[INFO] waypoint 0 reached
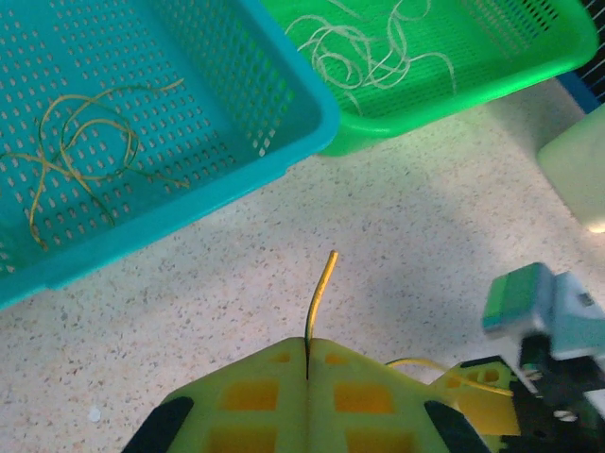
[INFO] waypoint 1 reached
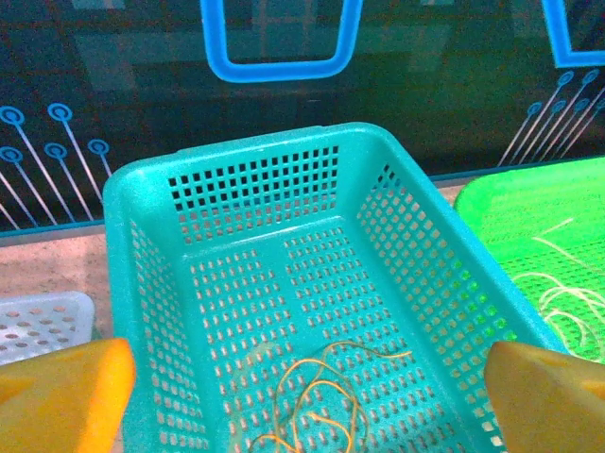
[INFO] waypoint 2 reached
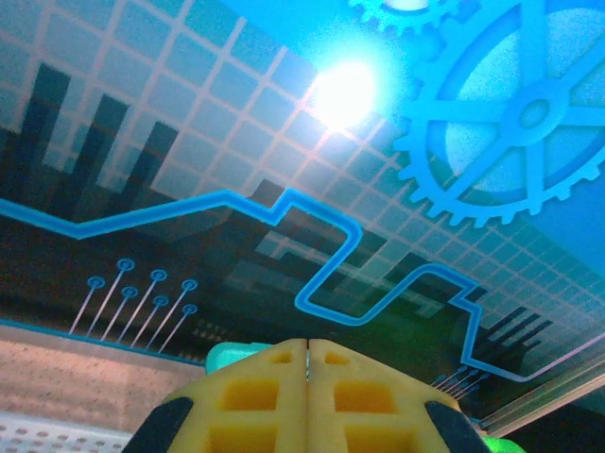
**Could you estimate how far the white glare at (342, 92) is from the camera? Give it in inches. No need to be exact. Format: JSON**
{"answer_in": 13}

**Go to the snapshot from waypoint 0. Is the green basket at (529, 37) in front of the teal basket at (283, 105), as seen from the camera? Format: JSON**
{"answer": false}

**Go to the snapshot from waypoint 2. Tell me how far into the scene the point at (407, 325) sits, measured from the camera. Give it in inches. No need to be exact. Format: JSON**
{"answer_in": 22}

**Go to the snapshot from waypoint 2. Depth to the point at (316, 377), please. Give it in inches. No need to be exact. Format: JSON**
{"answer_in": 3}

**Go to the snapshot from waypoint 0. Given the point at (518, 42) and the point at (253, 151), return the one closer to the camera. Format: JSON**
{"answer": "point at (253, 151)"}

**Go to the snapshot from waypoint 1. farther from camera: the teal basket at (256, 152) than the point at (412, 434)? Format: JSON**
{"answer": true}

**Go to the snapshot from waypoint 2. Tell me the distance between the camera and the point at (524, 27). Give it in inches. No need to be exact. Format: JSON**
{"answer_in": 12}

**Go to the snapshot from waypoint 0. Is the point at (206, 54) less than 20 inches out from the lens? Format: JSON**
{"answer": true}

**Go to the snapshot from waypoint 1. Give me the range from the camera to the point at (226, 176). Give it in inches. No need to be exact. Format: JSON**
{"answer_in": 13}

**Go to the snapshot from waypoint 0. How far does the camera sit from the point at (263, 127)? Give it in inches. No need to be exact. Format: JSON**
{"answer_in": 12}

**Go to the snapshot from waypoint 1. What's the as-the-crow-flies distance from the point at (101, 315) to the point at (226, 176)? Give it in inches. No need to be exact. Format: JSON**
{"answer_in": 7}

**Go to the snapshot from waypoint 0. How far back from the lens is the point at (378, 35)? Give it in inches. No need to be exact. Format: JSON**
{"answer_in": 18}

